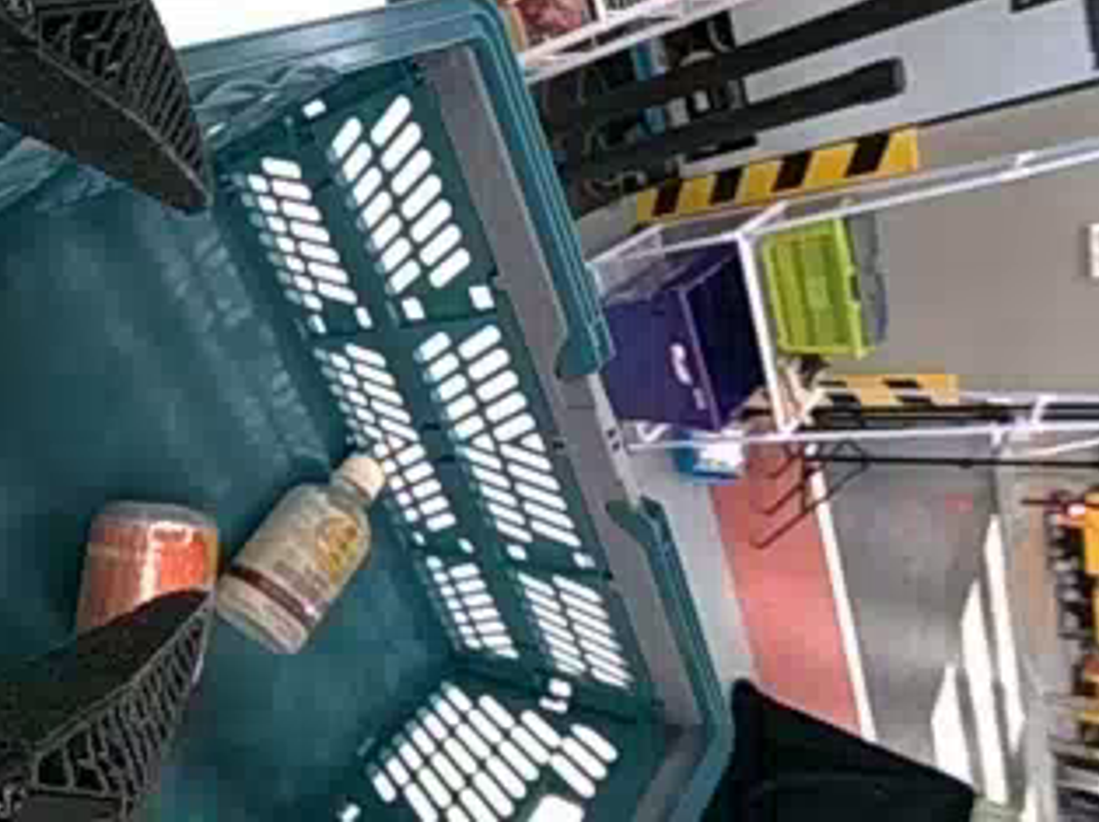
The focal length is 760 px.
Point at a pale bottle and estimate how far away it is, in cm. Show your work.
Position in the image: (299, 561)
Opposite edges: (245, 635), (371, 459)
Size in the image = √((371 - 245)² + (635 - 459)²) = 216 px
Actual size ≈ 13.8 cm
Depth = focal length × actual size / size in the image = 760 × 13.8 / 216 = 48.6 cm
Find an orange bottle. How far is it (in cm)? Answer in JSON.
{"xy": [145, 557], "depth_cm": 39.1}
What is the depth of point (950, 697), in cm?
448.9
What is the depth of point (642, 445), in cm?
216.9
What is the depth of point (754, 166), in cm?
208.6
